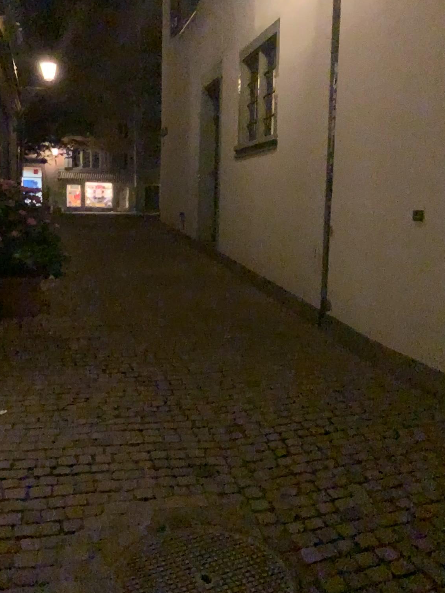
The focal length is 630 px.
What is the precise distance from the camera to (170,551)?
2.68 m

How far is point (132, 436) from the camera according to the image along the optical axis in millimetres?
3716

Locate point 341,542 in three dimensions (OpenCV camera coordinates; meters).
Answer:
(0.51, 1.06, 2.78)

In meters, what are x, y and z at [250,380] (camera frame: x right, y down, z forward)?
(0.21, 0.62, 4.70)

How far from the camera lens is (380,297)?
4861 millimetres

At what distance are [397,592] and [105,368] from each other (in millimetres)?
2925

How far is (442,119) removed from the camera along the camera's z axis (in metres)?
4.15

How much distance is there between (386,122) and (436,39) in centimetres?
68

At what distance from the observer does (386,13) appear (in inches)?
179

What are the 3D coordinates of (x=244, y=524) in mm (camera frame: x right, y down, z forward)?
(98, 1026, 2904)

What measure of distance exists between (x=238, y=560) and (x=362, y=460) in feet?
3.55

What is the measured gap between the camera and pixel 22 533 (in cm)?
272

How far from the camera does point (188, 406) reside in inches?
166

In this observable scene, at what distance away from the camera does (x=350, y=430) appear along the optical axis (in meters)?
3.81

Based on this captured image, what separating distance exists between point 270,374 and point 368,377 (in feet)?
2.36

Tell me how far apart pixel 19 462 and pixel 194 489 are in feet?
3.02

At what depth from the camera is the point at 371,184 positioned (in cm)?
485
